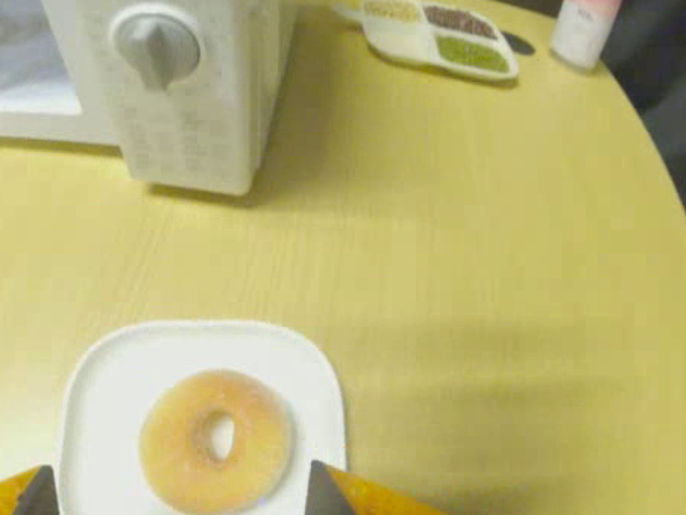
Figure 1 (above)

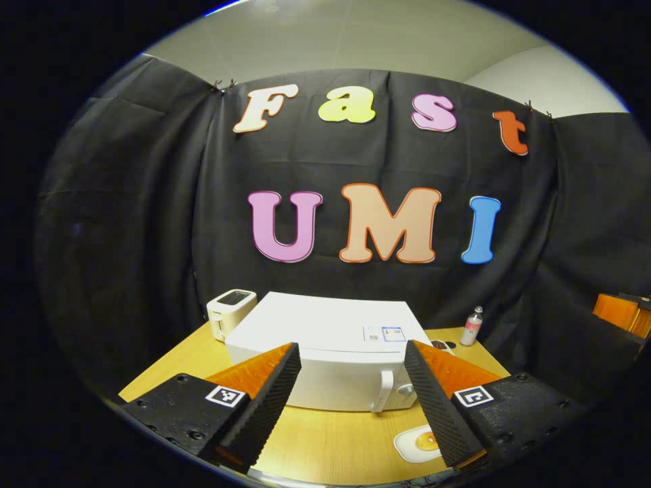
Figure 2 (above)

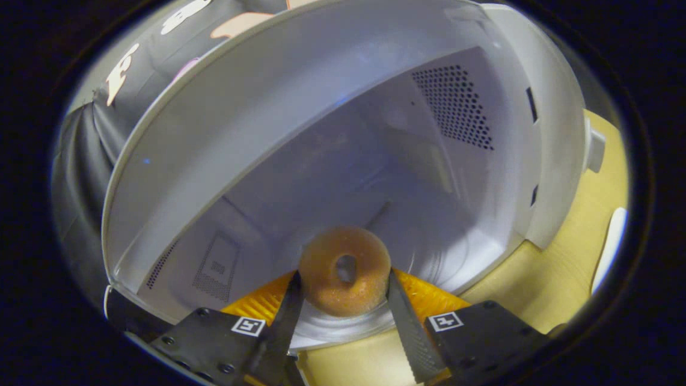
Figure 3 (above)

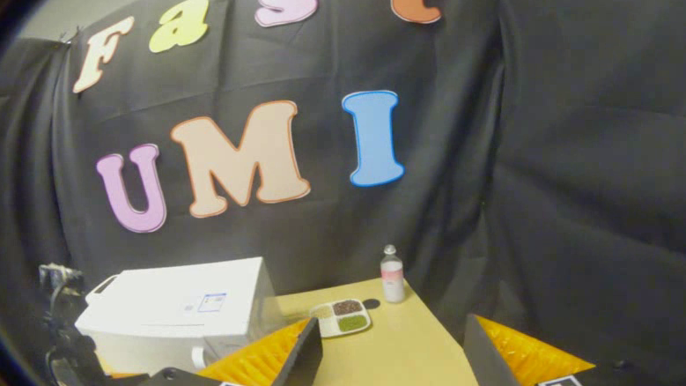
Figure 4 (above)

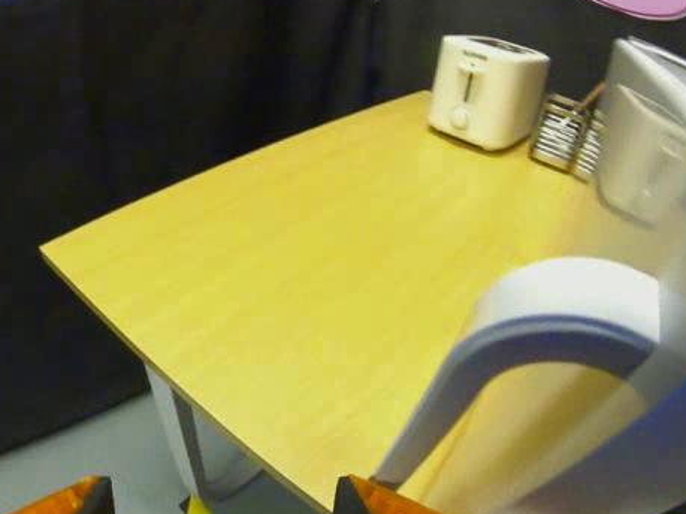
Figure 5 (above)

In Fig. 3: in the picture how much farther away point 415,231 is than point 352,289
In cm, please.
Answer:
8cm
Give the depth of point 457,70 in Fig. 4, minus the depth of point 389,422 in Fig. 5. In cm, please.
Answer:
49cm
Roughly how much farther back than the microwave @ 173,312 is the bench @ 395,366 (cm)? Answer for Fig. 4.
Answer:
8cm
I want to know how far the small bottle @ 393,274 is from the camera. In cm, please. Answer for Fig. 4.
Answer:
70cm
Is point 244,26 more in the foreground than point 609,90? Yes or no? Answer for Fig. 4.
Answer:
no
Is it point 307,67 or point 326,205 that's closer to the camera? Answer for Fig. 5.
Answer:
point 326,205
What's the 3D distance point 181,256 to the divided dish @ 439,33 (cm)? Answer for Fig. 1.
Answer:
38cm
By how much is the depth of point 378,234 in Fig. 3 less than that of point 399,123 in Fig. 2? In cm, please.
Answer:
45cm
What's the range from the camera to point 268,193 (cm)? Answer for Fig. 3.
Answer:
28cm
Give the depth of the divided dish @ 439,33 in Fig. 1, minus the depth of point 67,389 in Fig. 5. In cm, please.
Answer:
-33cm
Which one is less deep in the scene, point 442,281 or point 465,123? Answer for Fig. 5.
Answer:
point 442,281
